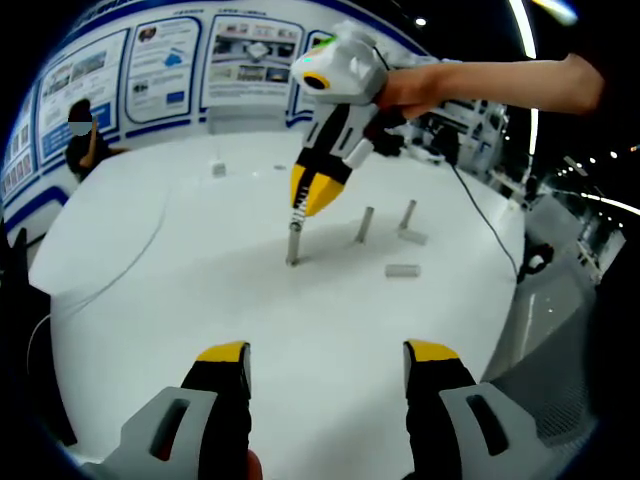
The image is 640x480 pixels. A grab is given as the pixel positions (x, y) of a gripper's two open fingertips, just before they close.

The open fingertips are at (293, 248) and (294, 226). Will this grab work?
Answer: No

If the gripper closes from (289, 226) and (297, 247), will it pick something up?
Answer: No

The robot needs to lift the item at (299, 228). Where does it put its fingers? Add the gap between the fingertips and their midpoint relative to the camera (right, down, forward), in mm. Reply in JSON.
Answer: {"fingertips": [[278, 243], [307, 231]], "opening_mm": 42, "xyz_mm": [-34, -9, 243]}

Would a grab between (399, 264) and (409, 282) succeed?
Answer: Yes

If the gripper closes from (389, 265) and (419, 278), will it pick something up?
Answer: No

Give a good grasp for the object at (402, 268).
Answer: [[400, 260], [408, 285]]

